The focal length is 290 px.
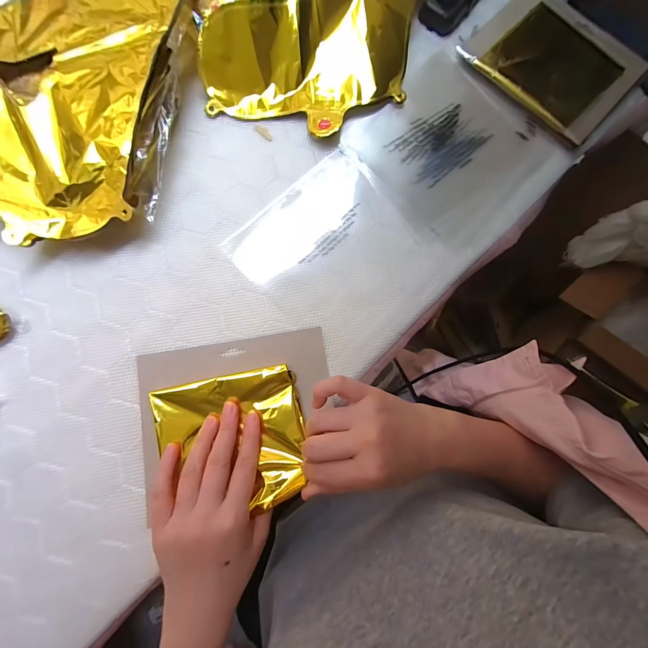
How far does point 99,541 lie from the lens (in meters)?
0.28

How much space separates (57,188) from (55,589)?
37.8 cm

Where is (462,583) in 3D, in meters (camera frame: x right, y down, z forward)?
(0.093, 0.174, 0.198)

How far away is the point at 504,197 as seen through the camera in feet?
1.21

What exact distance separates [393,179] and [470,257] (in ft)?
0.43

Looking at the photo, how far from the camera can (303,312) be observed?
1.069 ft

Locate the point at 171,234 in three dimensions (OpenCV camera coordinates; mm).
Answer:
(-171, -101, 331)

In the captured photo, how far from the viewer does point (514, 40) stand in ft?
1.24

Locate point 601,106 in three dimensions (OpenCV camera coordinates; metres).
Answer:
(0.357, -0.280, 0.379)

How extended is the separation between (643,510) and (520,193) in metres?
0.34

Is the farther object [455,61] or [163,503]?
[455,61]

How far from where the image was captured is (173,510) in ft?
0.81

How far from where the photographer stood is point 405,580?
21.5 centimetres

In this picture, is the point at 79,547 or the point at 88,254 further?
the point at 88,254

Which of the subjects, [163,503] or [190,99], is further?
[190,99]

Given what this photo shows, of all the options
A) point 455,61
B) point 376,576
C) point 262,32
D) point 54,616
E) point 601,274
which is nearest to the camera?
point 376,576

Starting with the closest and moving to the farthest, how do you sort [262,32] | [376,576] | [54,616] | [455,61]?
[376,576] < [54,616] < [262,32] < [455,61]

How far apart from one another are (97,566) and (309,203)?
1.385ft

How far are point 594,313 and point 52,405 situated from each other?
846mm

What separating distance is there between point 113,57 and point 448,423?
488mm

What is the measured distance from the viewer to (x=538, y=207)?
0.38 metres

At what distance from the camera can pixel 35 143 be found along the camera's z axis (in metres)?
0.29

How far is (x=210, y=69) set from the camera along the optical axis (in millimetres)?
345
